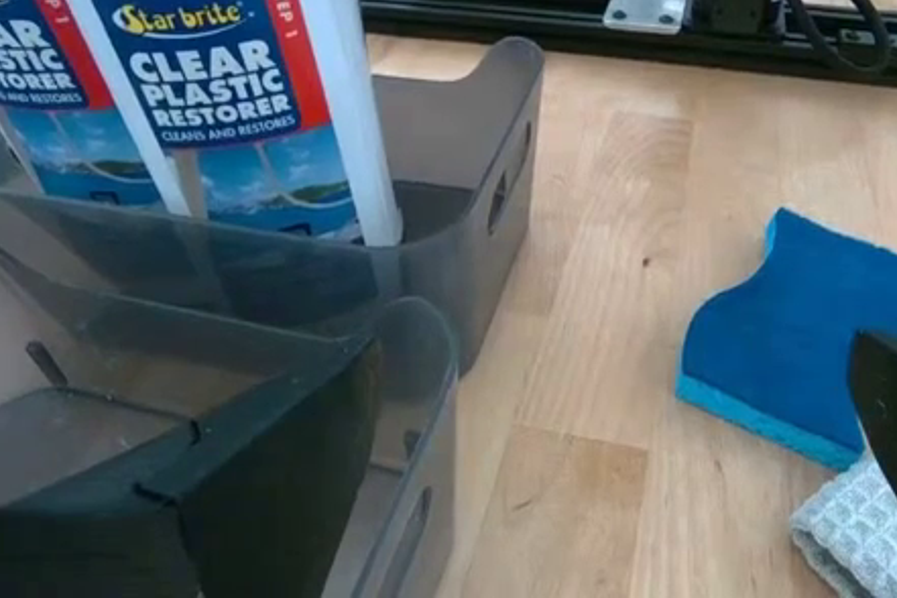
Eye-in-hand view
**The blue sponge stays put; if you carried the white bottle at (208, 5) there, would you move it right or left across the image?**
right

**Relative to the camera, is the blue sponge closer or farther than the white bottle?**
farther

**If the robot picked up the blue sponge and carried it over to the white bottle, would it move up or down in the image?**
up

